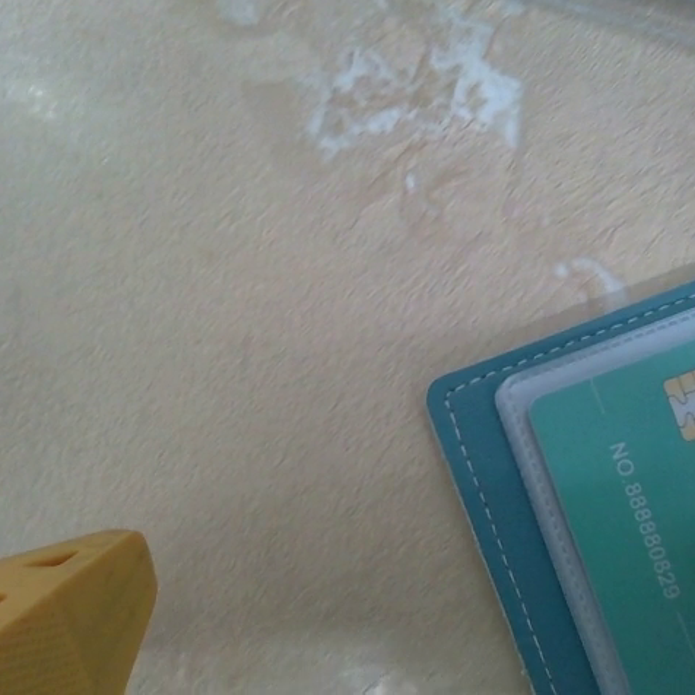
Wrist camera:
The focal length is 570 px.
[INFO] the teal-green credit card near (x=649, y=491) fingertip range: 3.8 centimetres
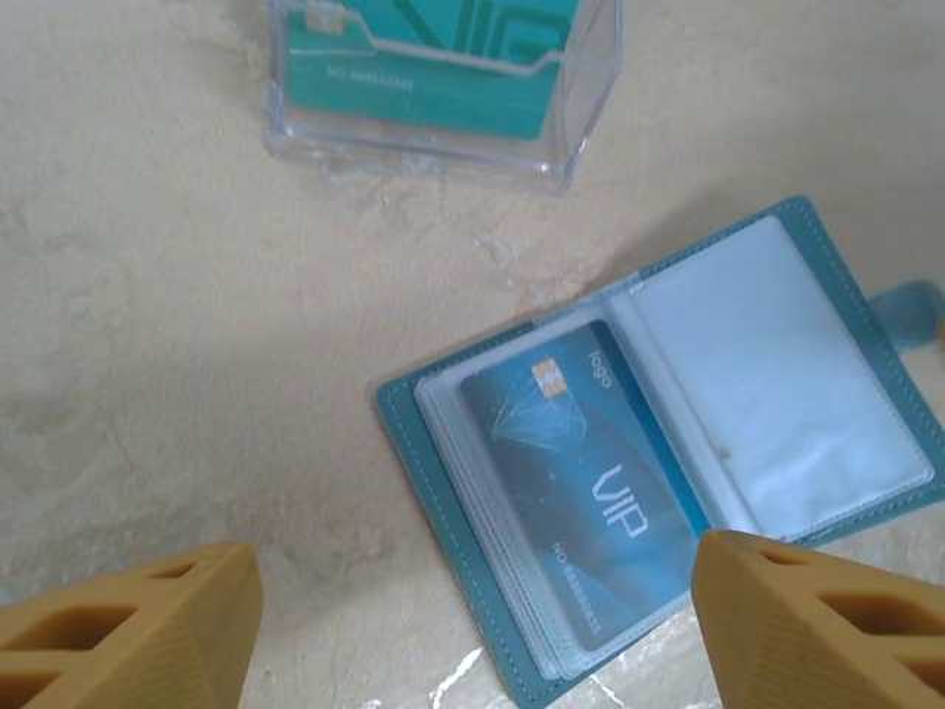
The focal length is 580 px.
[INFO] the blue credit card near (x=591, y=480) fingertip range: 8.8 centimetres
